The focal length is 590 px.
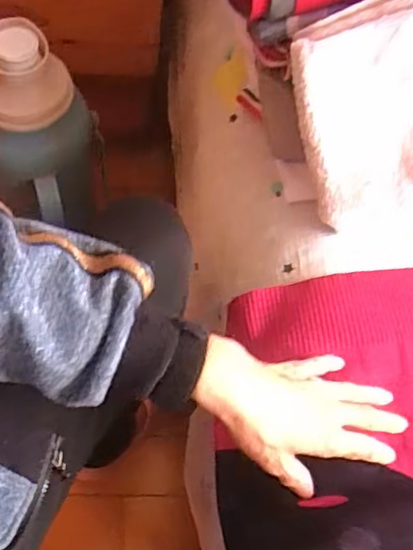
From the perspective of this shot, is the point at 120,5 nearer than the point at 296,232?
No

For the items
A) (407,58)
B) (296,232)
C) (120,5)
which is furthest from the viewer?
(120,5)

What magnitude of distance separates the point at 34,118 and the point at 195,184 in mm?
199

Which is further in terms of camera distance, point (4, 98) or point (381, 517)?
point (4, 98)

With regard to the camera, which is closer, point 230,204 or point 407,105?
point 407,105

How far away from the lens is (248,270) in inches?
23.33

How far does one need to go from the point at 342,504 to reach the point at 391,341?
0.154m

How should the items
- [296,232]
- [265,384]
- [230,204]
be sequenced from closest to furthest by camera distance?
[265,384] < [296,232] < [230,204]

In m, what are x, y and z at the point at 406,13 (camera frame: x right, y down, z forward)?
(0.145, -0.187, 0.508)

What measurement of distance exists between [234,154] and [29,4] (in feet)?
0.984

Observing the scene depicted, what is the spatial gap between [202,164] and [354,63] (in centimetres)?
26.1

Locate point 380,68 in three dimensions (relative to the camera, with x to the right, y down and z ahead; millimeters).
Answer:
(131, -152, 515)

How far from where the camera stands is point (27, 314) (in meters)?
0.322

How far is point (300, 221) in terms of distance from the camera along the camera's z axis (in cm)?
57.8

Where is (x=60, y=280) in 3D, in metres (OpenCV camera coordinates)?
(-0.085, 0.004, 0.337)

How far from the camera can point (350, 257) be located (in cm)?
55.5

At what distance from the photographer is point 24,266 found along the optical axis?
32.4cm

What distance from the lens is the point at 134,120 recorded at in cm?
92.3

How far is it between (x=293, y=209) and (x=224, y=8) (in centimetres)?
29.2

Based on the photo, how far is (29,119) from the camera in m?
0.685

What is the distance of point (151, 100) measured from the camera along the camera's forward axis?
2.918 feet

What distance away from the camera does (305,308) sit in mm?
531

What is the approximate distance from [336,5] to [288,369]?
0.295 metres
